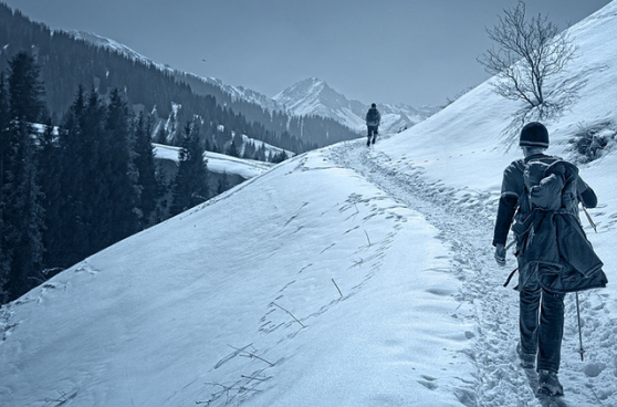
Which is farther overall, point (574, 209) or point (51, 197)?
point (51, 197)

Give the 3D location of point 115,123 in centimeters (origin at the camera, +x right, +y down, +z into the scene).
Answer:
(-2277, -942, 4932)

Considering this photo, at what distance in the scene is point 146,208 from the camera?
170 feet

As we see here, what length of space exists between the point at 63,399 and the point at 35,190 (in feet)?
106

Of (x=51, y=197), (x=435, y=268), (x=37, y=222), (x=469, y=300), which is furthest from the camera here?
(x=51, y=197)

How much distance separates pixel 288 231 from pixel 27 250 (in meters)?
30.5

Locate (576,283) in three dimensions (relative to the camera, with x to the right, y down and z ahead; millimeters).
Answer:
(2409, 722, 3633)

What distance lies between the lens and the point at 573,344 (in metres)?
4.48

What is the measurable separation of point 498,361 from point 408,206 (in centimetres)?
805

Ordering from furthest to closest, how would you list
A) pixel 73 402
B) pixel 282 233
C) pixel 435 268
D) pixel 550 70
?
pixel 550 70, pixel 282 233, pixel 73 402, pixel 435 268

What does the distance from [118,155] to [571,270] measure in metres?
49.6

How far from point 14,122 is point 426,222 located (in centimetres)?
4712

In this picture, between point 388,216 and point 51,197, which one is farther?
point 51,197

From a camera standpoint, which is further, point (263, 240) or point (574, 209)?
point (263, 240)

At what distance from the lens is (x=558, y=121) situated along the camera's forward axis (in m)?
14.3

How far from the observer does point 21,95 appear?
45.6m

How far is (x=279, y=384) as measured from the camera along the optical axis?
14.4ft

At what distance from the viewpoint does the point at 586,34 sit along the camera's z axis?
2221 centimetres

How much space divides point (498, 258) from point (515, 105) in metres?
17.5

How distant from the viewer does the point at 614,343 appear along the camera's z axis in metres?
4.16

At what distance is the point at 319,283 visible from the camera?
27.4 feet

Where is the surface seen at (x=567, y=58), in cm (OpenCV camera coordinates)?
(1086, -607, 1723)

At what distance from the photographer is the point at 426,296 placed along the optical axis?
17.9 feet
